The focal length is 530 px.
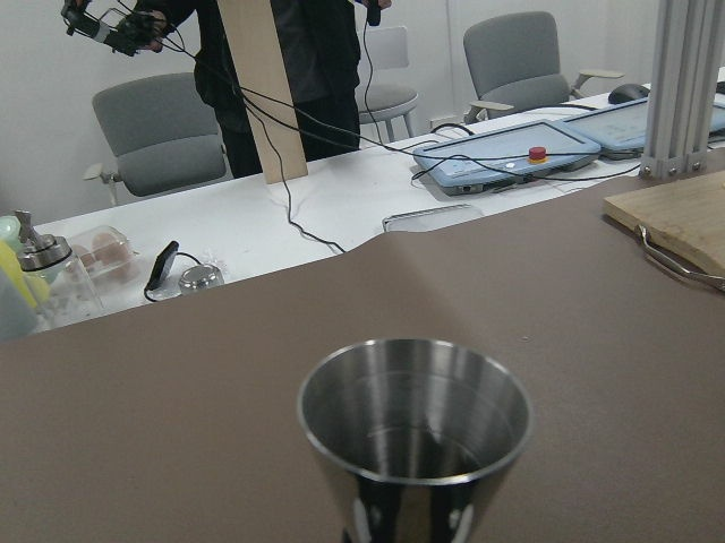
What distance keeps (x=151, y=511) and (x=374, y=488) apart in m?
0.239

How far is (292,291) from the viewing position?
524 mm

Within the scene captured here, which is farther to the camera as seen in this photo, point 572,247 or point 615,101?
point 615,101

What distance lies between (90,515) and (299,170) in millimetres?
881

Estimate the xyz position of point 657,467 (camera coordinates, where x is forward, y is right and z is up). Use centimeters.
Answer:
(29.3, 16.4, -10.8)

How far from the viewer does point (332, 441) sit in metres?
0.178

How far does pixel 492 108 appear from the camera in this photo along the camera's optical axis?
72.98 inches

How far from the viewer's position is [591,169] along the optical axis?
92.1 centimetres

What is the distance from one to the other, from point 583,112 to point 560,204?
2.301 ft

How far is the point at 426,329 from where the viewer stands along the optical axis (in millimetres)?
435

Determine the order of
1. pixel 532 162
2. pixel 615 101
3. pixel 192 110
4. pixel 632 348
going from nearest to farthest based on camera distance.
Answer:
pixel 632 348, pixel 532 162, pixel 615 101, pixel 192 110

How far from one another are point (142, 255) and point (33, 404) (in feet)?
1.666

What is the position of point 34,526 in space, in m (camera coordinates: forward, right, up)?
(0.326, -0.205, -0.158)

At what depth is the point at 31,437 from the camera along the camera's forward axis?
1.304 ft

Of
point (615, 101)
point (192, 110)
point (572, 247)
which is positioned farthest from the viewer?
point (192, 110)

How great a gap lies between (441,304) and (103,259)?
58.2 cm

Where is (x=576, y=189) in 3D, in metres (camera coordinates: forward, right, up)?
(0.869, 0.351, 0.141)

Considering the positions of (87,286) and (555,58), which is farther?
(555,58)

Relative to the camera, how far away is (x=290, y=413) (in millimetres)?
376

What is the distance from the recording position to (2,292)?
55.8 cm

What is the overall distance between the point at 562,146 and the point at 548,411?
73.2cm

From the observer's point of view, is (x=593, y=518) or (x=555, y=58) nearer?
(x=593, y=518)

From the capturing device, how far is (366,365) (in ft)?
0.614
